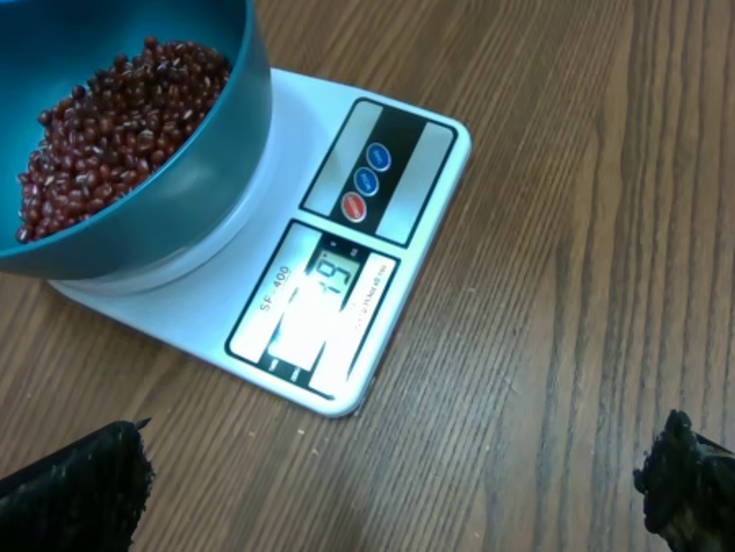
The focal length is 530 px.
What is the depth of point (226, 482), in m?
0.227
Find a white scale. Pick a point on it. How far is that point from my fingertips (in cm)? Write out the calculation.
Where the fingertips would meet: pixel (403, 453), depth: about 9.5 cm
White scale: pixel (277, 298), depth: about 23.6 cm
Forward = object depth - fingertip depth = 23.6 - 9.5 = 14.1 cm
Right of the fingertips: about -5.7 cm
Down from the fingertips: about -1.9 cm
Total distance = sqrt(forward^2 + right^2 + down^2) = sqrt(14.1^2 + (-5.7)^2 + (-1.9)^2) = 15.3 cm
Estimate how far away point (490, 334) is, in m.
0.233
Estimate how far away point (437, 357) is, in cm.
23.3
